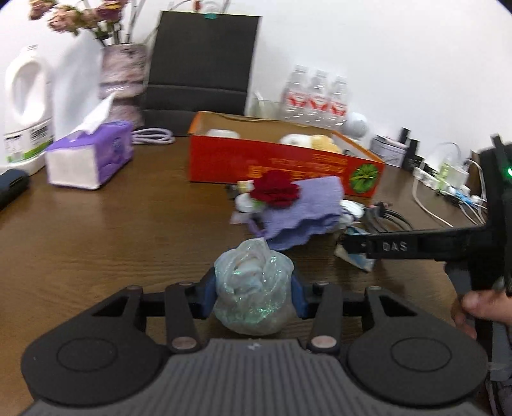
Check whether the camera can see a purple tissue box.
yes
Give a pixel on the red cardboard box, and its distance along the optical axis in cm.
x=281, y=163, 33.4 centimeters
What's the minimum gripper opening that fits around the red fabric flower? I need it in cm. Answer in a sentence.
In reality, the red fabric flower is 5.3 centimeters wide.
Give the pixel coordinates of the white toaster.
I can't find the white toaster in this picture.
